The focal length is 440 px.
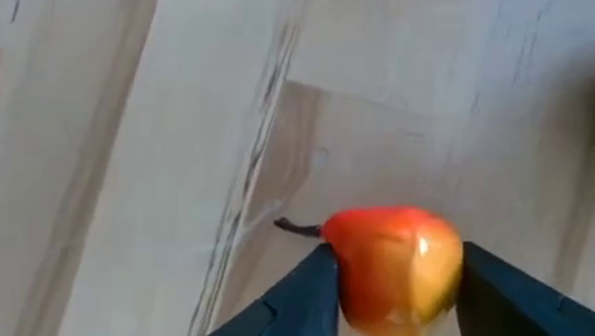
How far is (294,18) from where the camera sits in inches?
4.91

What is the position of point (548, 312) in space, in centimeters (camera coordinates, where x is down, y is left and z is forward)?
(2.3, -3.9, 6.3)

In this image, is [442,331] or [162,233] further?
[162,233]

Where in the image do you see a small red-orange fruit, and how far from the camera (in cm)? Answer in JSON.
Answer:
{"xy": [391, 276], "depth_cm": 8.6}

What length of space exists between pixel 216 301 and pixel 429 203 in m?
0.063

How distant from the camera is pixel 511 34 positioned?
10.9cm

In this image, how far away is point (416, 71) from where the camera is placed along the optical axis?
0.376ft

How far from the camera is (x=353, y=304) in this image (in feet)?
0.298

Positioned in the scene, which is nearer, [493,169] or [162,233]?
[493,169]

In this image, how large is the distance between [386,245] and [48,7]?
0.412 ft

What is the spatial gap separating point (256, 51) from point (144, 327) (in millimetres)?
82

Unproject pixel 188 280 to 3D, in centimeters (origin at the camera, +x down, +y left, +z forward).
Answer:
(3.1, 2.9, 12.4)

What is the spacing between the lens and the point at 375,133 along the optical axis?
0.116 metres

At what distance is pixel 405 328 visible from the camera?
8.6 cm

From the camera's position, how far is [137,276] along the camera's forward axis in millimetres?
128

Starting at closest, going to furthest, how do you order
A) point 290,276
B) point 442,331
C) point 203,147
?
point 290,276 → point 442,331 → point 203,147

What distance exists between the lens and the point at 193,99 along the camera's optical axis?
0.425 feet

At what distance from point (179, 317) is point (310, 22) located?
88mm
